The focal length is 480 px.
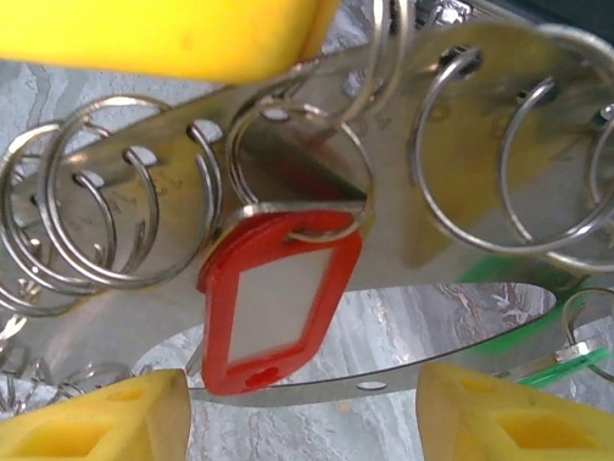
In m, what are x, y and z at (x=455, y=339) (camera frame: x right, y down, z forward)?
(0.074, 0.055, 0.243)

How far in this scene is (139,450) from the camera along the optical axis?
0.228ft

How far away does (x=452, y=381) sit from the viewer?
3.23 inches

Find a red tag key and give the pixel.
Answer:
[279,301]

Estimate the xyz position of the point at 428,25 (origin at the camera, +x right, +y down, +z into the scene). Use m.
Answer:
(0.090, -0.153, 0.348)

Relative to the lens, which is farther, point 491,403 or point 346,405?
point 346,405

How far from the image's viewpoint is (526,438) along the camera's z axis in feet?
0.244

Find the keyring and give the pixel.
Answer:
(480, 98)

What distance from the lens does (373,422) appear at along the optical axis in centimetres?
21.1

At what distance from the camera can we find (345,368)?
0.221m

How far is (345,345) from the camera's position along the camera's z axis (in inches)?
8.96

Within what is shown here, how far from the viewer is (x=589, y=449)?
63 mm

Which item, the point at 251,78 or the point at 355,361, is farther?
the point at 355,361

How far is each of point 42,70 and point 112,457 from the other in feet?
0.944

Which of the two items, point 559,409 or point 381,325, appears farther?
point 381,325

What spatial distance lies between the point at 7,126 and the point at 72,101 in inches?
1.46

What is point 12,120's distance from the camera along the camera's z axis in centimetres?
25.6

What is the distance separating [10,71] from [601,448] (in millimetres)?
326

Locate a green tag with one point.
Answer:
(559,366)
